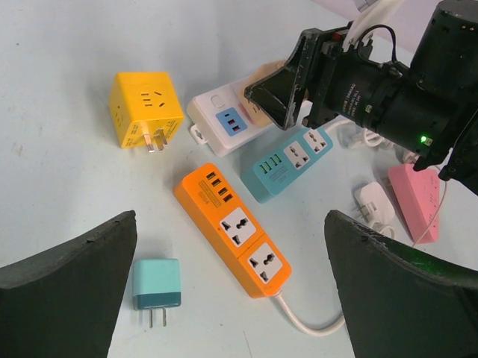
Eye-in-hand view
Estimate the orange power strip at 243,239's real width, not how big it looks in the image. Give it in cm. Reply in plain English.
My estimate is 5.6 centimeters.

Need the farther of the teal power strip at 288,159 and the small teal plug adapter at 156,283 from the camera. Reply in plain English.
The teal power strip is further.

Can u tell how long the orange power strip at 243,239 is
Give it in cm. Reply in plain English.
Somewhere around 15.8 centimeters.

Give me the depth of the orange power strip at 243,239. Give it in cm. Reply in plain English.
It's about 35.0 centimeters away.

